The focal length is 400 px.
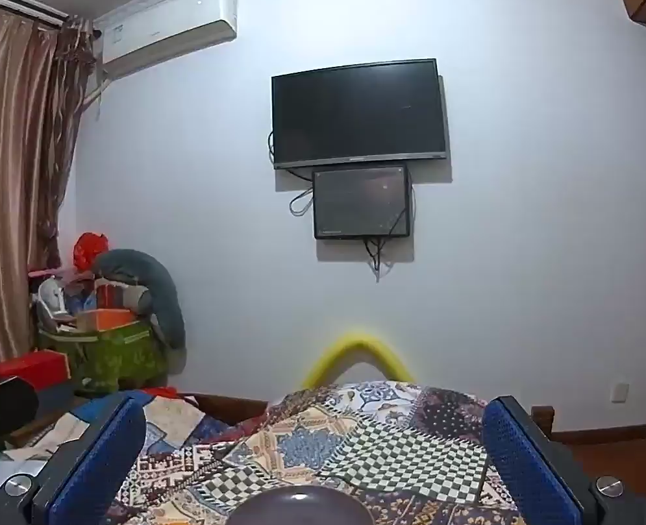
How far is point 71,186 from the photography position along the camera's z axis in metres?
2.10

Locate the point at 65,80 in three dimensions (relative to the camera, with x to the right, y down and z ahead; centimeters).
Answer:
(-152.3, -112.7, 187.5)

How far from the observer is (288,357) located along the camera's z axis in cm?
181.7

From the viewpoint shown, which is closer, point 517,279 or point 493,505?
point 493,505

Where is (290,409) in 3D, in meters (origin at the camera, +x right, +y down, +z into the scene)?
(-0.075, 0.344, 0.895)

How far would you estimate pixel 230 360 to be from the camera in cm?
189.6

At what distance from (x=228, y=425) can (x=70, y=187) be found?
1.84 metres

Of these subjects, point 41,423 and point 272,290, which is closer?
point 41,423

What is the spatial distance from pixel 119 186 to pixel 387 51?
156.5 cm

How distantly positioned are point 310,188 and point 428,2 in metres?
1.06

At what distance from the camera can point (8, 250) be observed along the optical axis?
5.097 ft

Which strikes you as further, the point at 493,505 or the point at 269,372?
the point at 269,372

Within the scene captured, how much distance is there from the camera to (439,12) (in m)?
1.53

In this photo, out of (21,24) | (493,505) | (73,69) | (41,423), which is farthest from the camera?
(73,69)

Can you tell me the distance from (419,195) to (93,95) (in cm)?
203.1

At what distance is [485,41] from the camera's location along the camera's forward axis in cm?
149.0

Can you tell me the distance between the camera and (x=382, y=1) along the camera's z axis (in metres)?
1.59

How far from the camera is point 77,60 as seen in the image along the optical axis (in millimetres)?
1908

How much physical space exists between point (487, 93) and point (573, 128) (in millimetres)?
411

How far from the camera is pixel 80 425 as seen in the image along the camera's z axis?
0.97 m

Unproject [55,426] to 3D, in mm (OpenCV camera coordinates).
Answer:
(-818, 489, 953)

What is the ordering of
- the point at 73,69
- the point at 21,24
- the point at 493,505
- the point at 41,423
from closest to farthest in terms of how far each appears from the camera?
the point at 493,505 < the point at 41,423 < the point at 21,24 < the point at 73,69

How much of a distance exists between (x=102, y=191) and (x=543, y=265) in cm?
230.6
